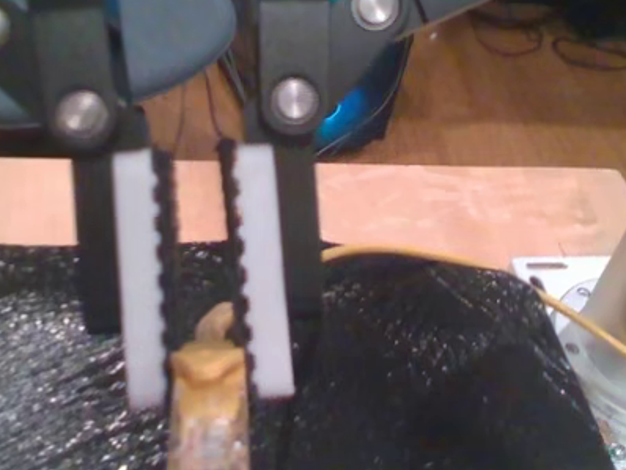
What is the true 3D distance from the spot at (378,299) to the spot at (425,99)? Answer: 169.4cm
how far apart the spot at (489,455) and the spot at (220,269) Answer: 16.8cm
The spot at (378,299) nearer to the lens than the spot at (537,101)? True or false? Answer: true
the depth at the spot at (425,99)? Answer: 216.9cm
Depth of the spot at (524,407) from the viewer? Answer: 48.6cm
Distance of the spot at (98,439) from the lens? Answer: 43.0cm
